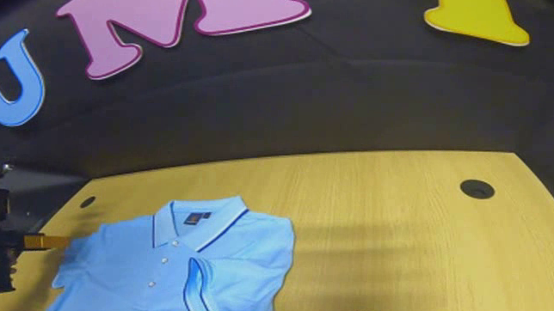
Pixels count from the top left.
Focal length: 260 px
range offset the spot at (135,94) behind the spot at (334,291) = 0.191 meters
distance from camera to the spot at (427,265) = 0.244 meters
farthest of the spot at (147,118) and the wood-grain table @ (422,240) = The spot at (147,118)
range to the spot at (395,46) = 0.328 meters
viewer distance to the spot at (109,143) = 0.531 meters
the spot at (97,132) depth estimate = 0.501 meters
